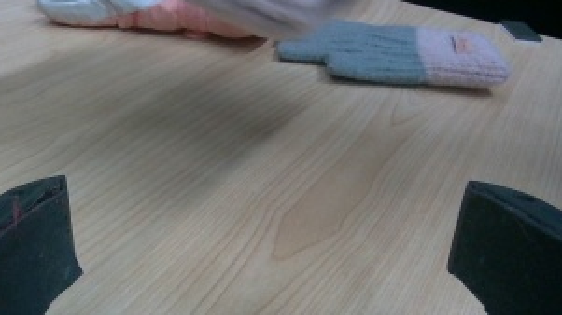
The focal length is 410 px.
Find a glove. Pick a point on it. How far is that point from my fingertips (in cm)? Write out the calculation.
Where the fingertips would meet: at (258, 207), depth ≈ 11.4 cm
Glove: at (379, 54), depth ≈ 28.5 cm
Ahead = object depth − fingertip depth = 28.5 − 11.4 = 17.1 cm
Right of the fingertips ≈ 10.0 cm
Down from the fingertips ≈ -9.7 cm
Total distance = √(ahead² + right² + down²) = √(17.1² + 10.0² + (-9.7)²) = 22.1 cm
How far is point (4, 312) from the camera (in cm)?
6.9
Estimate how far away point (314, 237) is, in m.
0.168
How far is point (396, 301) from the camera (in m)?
0.147
